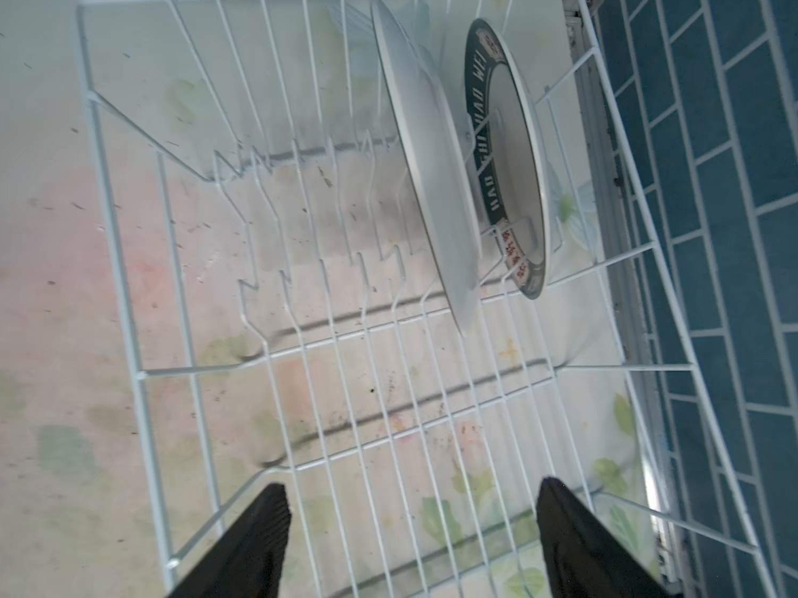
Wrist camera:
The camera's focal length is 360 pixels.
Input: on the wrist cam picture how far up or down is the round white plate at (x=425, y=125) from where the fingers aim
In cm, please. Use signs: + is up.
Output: 7.9
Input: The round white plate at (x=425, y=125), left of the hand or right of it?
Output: right
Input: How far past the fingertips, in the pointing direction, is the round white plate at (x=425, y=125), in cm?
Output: 11.2
